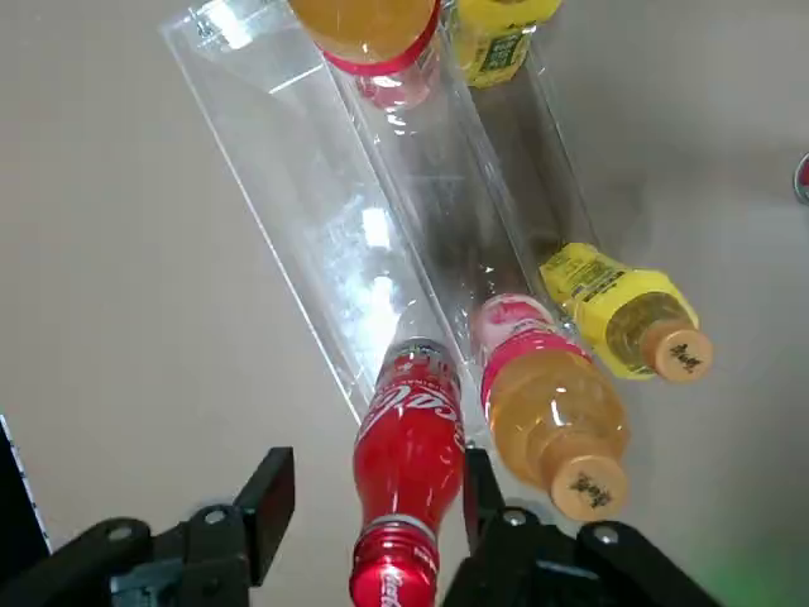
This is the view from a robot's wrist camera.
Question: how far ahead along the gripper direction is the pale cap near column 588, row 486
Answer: The pale cap near column 588, row 486 is 2.8 cm ahead.

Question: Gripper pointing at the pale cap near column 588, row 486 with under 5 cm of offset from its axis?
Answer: No.

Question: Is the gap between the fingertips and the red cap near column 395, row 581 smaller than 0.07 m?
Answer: Yes.

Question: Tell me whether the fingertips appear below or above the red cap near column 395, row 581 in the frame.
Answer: The fingertips appear above the red cap near column 395, row 581 in the frame.

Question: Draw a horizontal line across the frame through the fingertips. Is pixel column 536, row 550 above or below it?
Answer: In the frame, pixel column 536, row 550 is below the fingertips.

